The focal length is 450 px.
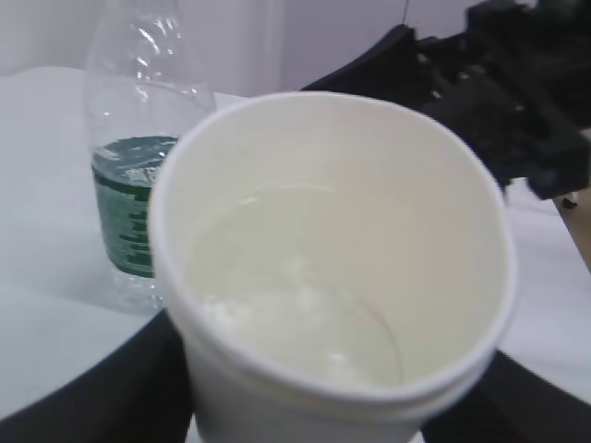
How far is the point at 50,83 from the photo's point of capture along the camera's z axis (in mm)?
502

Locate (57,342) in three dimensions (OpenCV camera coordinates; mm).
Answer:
(-114, 65, 220)

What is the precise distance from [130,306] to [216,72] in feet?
1.61

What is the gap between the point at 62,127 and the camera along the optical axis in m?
0.42

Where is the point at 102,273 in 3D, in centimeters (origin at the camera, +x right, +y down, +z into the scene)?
(-11.2, 3.9, 26.6)

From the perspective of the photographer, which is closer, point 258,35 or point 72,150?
point 72,150

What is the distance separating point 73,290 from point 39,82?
0.35 meters

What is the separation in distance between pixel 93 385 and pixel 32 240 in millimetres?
245

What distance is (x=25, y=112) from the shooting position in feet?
1.43

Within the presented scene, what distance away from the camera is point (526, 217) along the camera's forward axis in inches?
14.20

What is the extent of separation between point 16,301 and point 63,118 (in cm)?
24.9

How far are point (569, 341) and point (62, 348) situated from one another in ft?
0.87

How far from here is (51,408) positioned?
0.215ft

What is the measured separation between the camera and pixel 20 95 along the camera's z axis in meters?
0.47

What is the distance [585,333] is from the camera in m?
0.26

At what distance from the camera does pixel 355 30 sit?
0.68 metres

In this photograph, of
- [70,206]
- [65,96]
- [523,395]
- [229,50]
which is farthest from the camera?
[229,50]

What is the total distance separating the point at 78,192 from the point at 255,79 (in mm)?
426

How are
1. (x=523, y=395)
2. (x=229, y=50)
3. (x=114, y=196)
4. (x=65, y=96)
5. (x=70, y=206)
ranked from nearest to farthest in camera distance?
(x=523, y=395) → (x=114, y=196) → (x=70, y=206) → (x=65, y=96) → (x=229, y=50)

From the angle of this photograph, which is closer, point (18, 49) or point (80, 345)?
point (80, 345)

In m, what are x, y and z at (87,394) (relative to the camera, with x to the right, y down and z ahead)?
(-0.031, 0.028, 0.069)

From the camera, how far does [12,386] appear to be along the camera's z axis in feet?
0.65

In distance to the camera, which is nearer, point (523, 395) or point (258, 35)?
point (523, 395)
